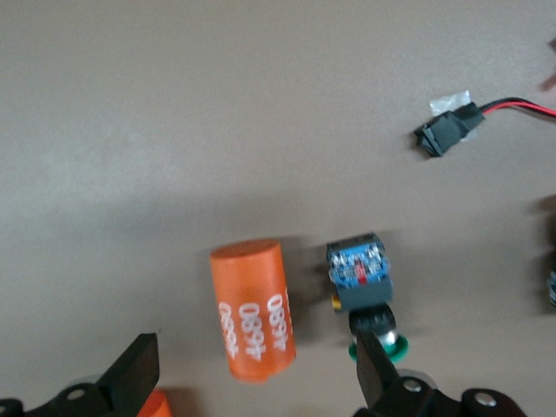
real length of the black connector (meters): 0.039
